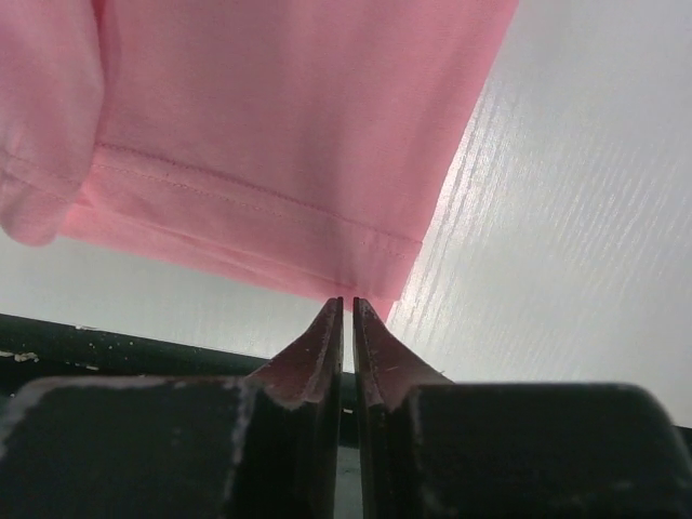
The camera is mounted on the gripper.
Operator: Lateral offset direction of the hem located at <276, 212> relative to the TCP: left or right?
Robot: left
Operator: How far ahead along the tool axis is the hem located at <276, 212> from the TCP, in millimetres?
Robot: 22 mm
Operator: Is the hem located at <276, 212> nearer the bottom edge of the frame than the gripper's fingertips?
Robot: no
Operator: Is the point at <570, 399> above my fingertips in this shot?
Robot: no
